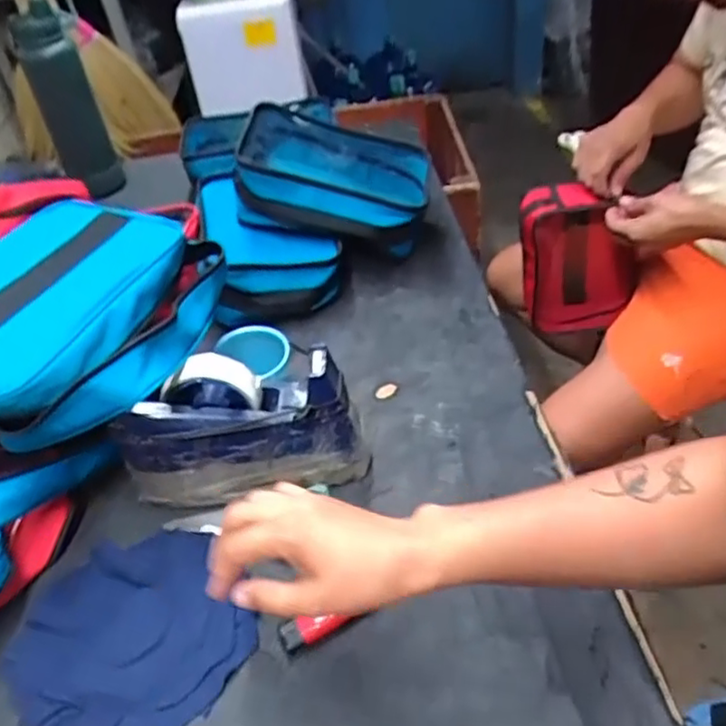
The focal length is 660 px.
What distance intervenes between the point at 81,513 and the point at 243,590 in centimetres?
26.9

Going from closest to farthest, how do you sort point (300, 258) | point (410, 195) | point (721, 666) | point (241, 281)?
point (241, 281) → point (300, 258) → point (410, 195) → point (721, 666)

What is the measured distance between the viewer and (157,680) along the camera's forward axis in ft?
1.53

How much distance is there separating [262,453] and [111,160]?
2.667 feet

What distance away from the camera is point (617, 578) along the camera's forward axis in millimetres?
376

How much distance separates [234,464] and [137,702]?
187mm

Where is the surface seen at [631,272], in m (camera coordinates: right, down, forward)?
(0.437, -0.148, 1.077)

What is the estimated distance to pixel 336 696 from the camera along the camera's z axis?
44.9 centimetres

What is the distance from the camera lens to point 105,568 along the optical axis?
0.54 metres

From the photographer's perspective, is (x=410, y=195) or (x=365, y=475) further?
(x=410, y=195)

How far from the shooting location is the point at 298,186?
30.68 inches

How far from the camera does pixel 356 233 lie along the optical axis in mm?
816

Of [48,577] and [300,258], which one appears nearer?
[48,577]

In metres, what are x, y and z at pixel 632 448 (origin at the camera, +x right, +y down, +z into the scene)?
(0.395, 0.125, 0.971)

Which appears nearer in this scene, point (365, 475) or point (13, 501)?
point (13, 501)

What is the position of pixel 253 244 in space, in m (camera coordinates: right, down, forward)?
(-0.143, -0.155, 0.865)

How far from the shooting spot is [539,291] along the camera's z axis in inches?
42.71

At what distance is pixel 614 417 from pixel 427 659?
0.58m

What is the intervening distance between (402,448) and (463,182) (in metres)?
0.89

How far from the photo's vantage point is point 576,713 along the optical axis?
418mm

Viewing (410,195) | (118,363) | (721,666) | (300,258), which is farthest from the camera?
(721,666)

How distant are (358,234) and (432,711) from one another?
0.55 metres

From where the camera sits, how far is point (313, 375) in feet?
1.76
